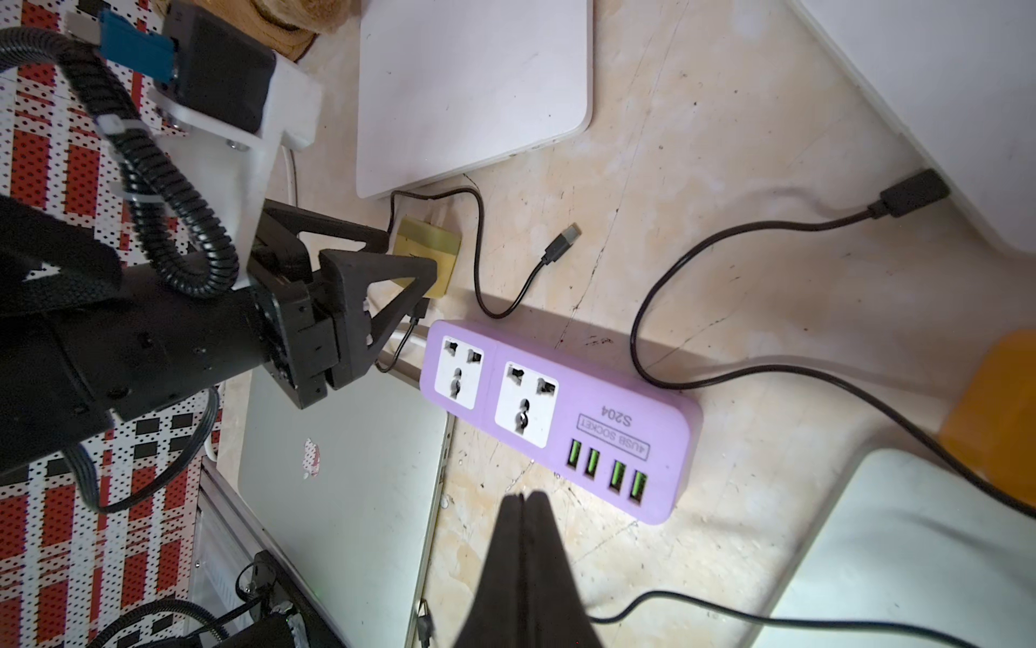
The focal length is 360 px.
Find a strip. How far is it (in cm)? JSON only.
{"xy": [560, 414], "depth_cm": 17.8}
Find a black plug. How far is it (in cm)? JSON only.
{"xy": [914, 196], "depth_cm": 12.8}
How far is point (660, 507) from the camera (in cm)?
15.1
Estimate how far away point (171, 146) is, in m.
0.13
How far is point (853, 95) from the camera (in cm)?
14.5
